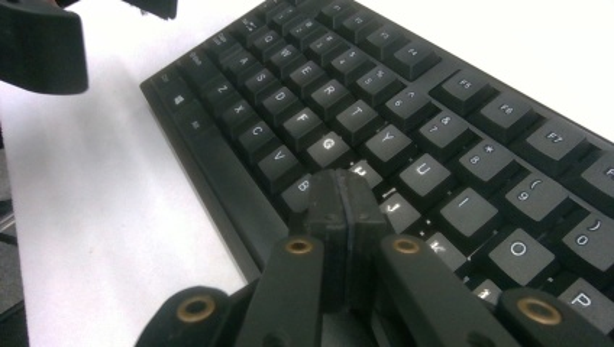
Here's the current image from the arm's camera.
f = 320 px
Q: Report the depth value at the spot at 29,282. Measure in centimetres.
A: 15.0
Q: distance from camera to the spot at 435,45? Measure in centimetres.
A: 14.6
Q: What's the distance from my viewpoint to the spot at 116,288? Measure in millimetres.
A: 139
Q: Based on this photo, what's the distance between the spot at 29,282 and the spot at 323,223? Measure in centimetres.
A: 16.2
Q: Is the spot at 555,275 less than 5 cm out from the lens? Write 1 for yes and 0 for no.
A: 0
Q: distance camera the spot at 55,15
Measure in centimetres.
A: 7.3
